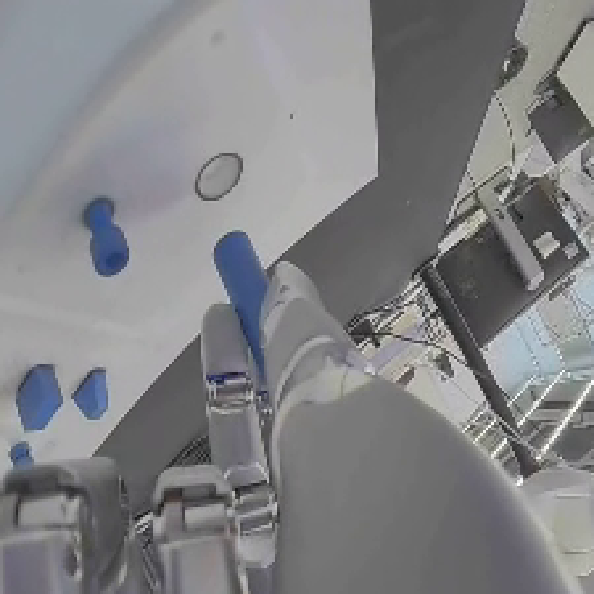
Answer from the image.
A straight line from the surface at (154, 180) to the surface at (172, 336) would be 11.9 centimetres long.
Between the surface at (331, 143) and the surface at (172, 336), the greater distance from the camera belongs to the surface at (172, 336).
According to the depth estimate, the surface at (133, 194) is 13.8 centimetres from the camera.
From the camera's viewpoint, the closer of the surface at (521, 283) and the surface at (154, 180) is the surface at (154, 180).
